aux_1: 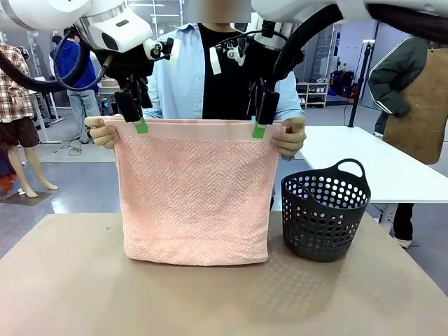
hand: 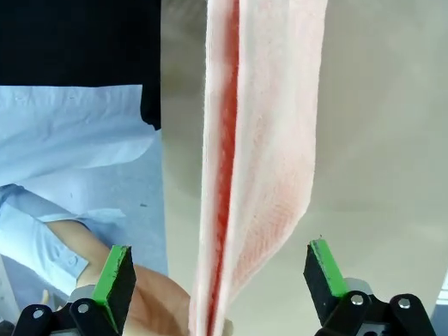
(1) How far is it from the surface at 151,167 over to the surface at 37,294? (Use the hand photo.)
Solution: From the surface at 151,167 to the surface at 37,294 it is 207.1 centimeters.
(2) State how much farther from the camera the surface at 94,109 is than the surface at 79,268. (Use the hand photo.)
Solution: From the viewpoint, the surface at 94,109 is farther than the surface at 79,268 by approximately 15.7 centimeters.
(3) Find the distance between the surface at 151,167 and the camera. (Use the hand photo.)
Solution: The distance from the camera to the surface at 151,167 is 170.5 centimeters.
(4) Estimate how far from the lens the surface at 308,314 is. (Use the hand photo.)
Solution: The distance from the camera to the surface at 308,314 is 59.2 centimeters.
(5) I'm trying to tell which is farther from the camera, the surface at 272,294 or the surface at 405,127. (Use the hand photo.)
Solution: As for the surface at 272,294 and the surface at 405,127, the farther away is the surface at 272,294.
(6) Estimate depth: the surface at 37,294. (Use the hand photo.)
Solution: Measured from the camera, the surface at 37,294 is 250.9 centimeters away.
